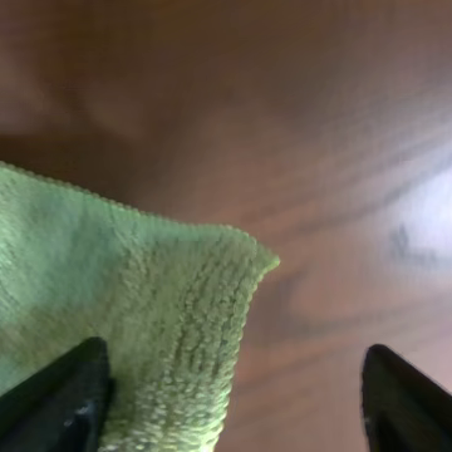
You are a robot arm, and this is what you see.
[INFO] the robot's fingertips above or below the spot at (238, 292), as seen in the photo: below
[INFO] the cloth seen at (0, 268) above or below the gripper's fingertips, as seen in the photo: above
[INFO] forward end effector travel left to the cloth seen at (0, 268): 0.042m
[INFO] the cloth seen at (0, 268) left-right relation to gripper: left
